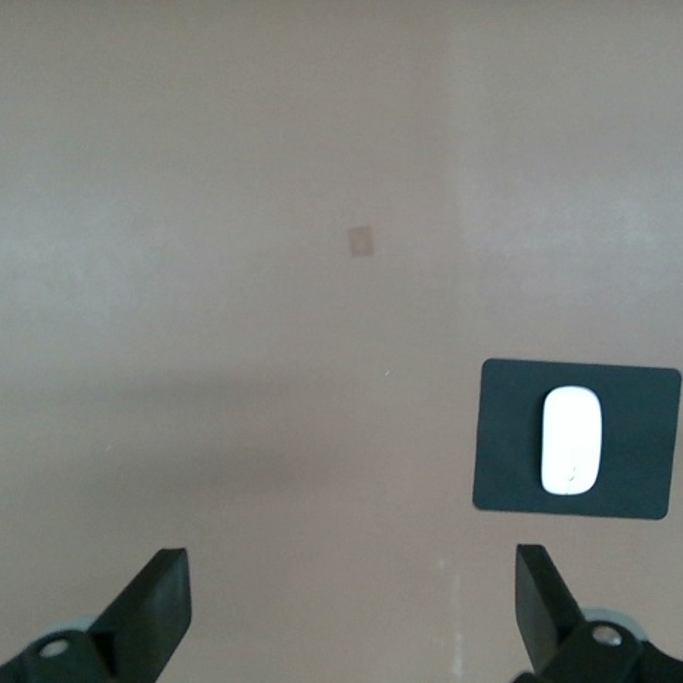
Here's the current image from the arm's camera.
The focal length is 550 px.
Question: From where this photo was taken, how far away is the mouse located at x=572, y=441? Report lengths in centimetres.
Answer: 55.5 cm

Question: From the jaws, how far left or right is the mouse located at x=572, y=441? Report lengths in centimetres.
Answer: 19.4 cm to the right

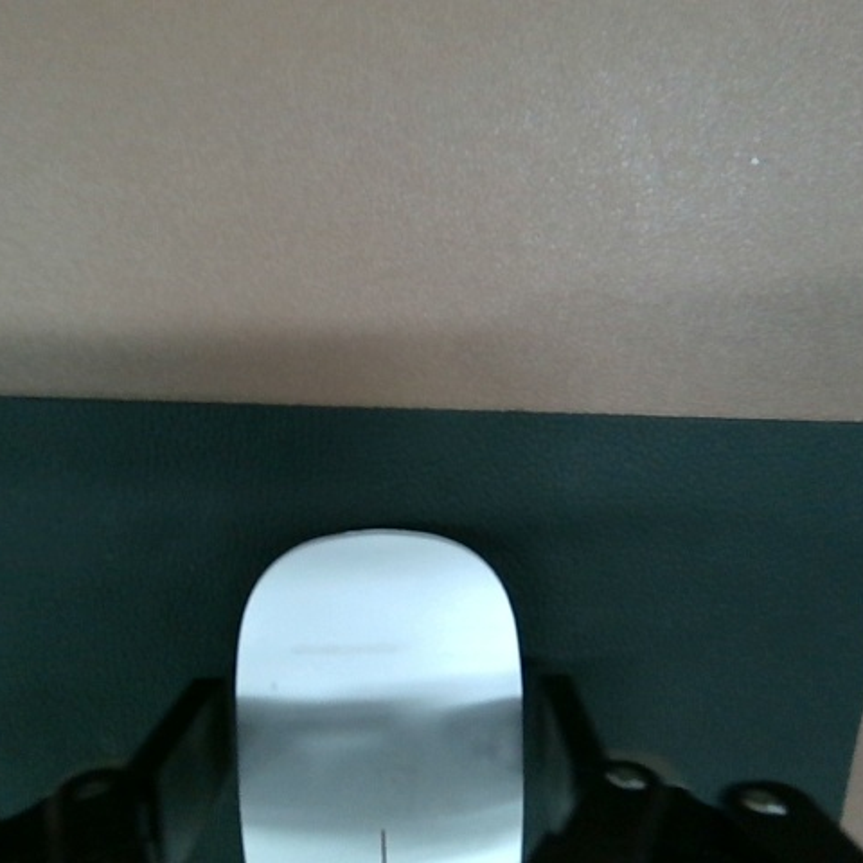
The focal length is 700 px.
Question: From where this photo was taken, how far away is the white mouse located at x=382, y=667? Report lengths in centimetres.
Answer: 13.9 cm

